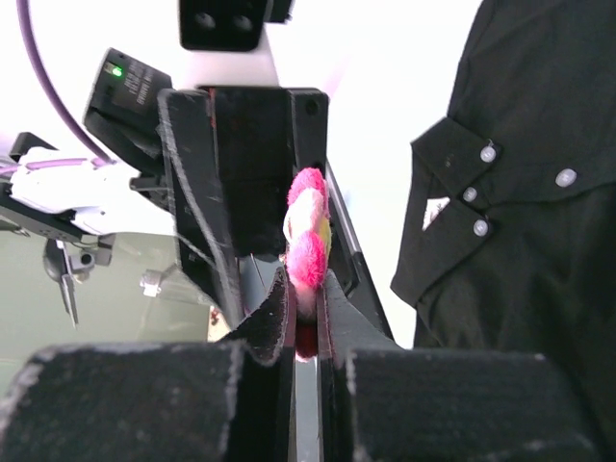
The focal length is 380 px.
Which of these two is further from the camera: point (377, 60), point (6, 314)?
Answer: Point (6, 314).
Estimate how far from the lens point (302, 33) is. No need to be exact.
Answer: 0.61 metres.
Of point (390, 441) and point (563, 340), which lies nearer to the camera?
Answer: Point (390, 441).
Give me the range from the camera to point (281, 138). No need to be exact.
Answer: 0.21 metres.
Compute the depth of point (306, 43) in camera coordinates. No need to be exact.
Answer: 0.62 metres.
